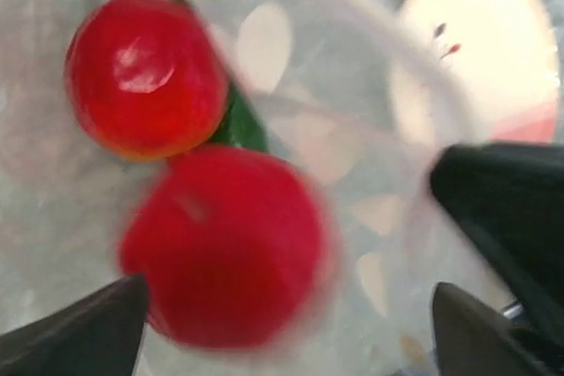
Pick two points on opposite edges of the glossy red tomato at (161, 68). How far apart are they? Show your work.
Actual span ~ 7.2 cm
Opposite edges: (75, 111), (210, 44)
Span in the image = sqrt((210 - 75)**2 + (111 - 44)**2) = 151 px
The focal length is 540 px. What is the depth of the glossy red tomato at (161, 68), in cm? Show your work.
Distance = focal length * actual span / span in the image = 540 * 7.2 / 151 = 25.7 cm
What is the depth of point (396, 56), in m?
0.403
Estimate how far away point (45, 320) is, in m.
0.109
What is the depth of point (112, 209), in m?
0.304
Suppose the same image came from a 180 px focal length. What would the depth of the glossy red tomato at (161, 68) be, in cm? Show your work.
Distance = focal length * actual span / span in the image = 180 * 7.2 / 151 = 8.6 cm
